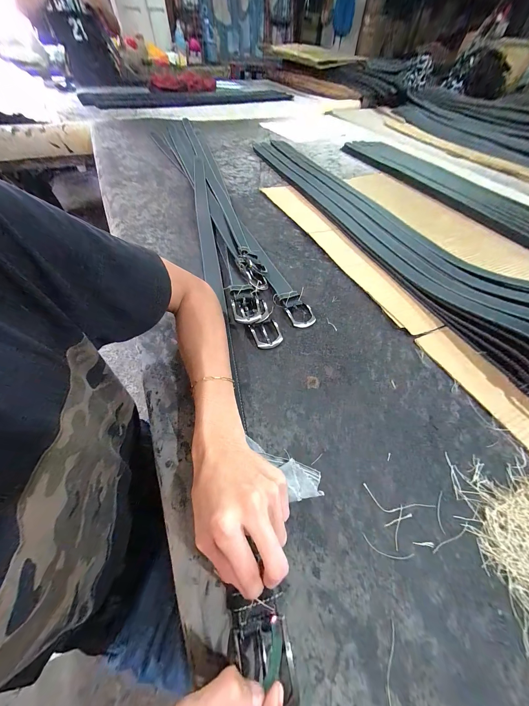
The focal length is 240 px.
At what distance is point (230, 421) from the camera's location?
0.260 meters

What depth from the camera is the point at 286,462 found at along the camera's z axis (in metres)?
0.257

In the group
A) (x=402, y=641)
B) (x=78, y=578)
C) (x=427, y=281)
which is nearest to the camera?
(x=402, y=641)

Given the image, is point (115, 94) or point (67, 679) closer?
point (67, 679)

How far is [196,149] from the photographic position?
2.830 feet

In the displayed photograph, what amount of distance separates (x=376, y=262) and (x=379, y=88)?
1990 mm

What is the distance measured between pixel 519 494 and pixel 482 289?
31.5cm

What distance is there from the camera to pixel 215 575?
0.218m

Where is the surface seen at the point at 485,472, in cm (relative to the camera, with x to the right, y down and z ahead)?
(25.7, 13.9, 27.7)

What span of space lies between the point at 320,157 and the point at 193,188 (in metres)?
0.622

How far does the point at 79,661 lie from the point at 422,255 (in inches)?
54.91

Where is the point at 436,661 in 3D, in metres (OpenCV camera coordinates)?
(0.139, 0.249, 0.192)

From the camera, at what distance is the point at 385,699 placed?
18.1 cm

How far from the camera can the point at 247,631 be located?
0.635 ft

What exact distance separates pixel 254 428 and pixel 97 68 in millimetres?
2440

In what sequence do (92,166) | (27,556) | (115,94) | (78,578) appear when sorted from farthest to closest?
(115,94) → (92,166) → (78,578) → (27,556)

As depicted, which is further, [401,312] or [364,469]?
[401,312]

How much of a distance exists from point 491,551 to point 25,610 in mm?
403

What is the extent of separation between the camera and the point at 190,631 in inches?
8.13

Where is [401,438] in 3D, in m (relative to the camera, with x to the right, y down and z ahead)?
(0.172, 0.107, 0.299)

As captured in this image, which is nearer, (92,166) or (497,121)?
(92,166)

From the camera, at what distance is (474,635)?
201 mm

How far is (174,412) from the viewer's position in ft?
1.001
